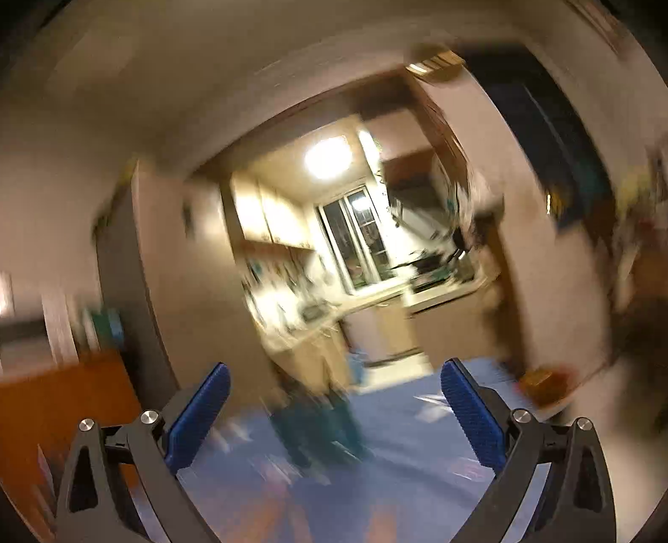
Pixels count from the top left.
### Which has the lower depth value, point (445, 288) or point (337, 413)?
Point (337, 413)

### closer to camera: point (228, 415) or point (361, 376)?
Point (228, 415)

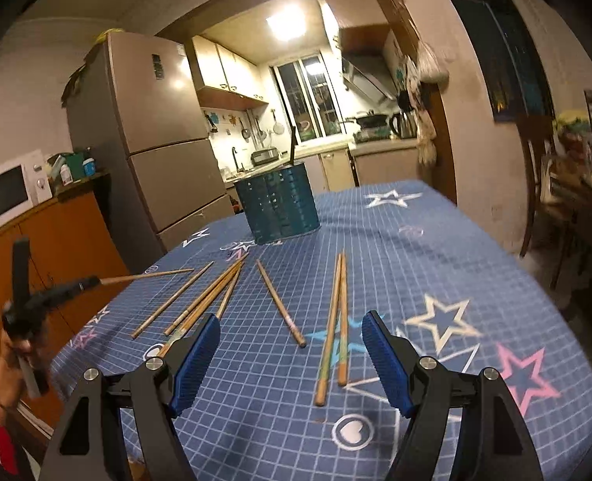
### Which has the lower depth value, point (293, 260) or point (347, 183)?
Point (293, 260)

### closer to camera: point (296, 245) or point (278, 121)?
Point (296, 245)

